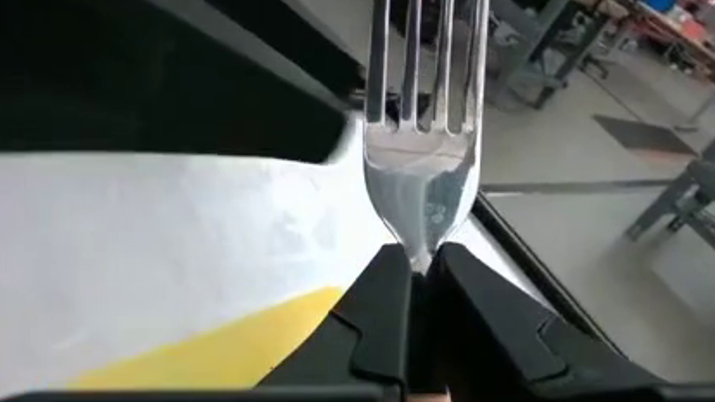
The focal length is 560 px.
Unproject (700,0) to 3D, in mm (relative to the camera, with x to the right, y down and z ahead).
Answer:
(3191, -1864, 4985)

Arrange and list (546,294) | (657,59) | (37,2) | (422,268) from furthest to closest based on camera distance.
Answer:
(657,59), (546,294), (422,268), (37,2)

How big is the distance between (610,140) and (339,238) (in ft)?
12.971

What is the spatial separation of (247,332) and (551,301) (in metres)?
0.375

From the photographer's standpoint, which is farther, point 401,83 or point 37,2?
point 401,83

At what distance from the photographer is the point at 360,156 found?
2.077 ft

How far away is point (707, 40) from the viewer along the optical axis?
502.0 cm

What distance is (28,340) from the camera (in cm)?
32.0

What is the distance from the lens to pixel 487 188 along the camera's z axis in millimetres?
2630

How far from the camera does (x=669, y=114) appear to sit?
5237 mm

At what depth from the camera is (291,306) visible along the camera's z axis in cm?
33.4

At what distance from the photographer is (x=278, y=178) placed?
535 millimetres

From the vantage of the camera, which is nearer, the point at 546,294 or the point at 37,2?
the point at 37,2

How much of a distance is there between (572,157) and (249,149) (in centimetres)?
356.4

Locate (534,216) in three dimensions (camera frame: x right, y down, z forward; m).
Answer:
(0.839, 0.072, 2.625)

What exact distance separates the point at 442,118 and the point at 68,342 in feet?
0.980

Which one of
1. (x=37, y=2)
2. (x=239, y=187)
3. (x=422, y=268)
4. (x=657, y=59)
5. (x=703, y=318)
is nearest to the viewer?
(x=37, y=2)

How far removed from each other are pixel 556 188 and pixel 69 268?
9.481 feet

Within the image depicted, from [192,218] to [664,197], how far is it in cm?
289.8

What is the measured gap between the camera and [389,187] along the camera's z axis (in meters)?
0.109

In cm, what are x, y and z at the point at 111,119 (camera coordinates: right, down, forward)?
(-4.0, -1.3, 9.2)

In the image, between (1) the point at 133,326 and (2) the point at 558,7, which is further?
(2) the point at 558,7

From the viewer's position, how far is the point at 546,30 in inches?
127.93
